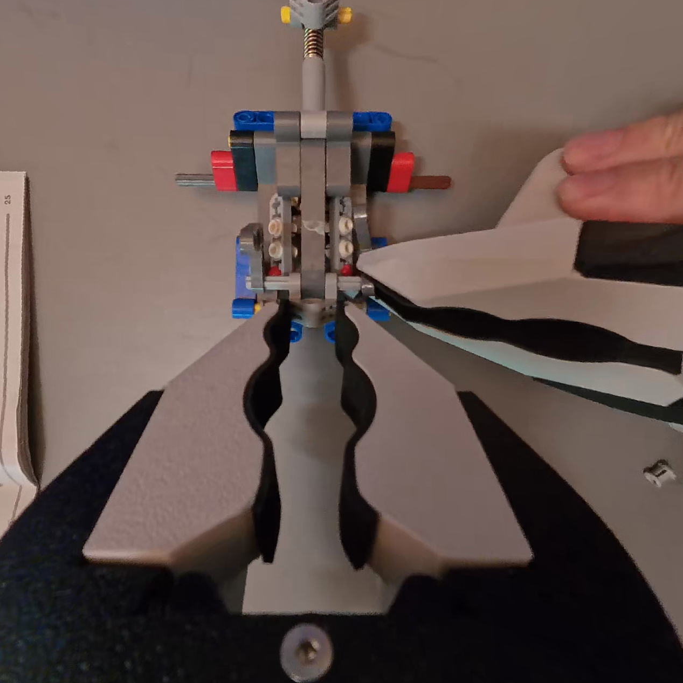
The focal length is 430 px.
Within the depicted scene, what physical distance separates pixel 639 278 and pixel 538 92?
11.6 centimetres

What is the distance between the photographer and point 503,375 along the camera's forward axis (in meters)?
0.188

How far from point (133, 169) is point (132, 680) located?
18.0 cm

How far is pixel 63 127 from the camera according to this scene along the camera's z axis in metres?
0.172

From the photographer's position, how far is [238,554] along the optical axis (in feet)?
0.223

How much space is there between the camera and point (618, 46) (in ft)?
0.584

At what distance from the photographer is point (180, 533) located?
6.4 centimetres

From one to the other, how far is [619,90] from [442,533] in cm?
19.1

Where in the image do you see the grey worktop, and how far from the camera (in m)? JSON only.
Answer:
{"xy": [73, 61], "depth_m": 0.170}

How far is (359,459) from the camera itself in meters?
0.079

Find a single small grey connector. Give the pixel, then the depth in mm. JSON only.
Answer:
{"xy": [659, 472], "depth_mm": 188}

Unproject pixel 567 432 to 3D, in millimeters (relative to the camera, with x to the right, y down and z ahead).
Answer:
(94, 39, 191)

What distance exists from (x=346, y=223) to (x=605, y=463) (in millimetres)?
149

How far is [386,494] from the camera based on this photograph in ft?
0.241

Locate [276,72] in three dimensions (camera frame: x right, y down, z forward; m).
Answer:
(-0.027, -0.106, 0.174)

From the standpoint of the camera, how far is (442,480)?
77 millimetres

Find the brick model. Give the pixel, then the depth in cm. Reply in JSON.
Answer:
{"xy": [313, 200], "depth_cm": 14.9}
